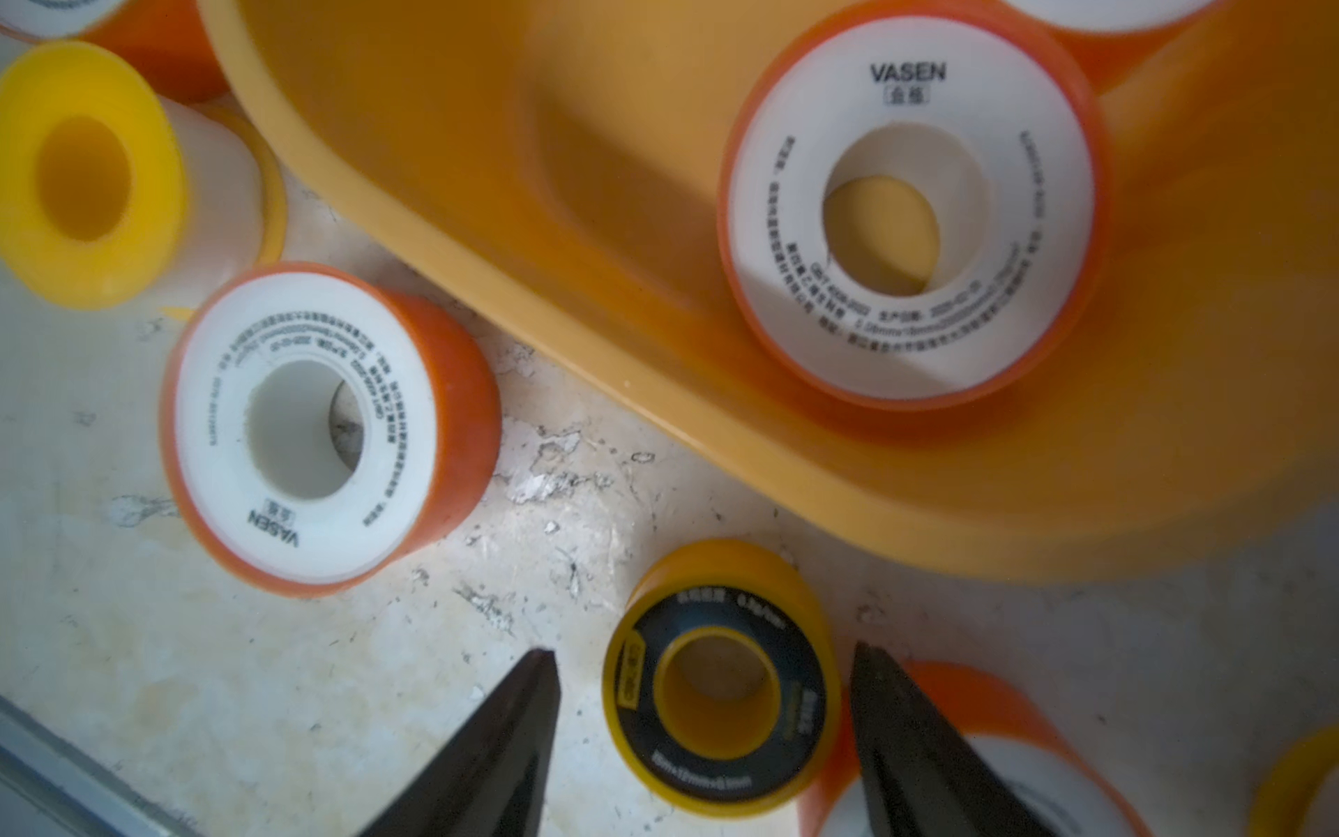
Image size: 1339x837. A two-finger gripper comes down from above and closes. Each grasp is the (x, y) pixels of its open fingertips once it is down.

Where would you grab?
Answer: [[337, 238], [389, 602]]

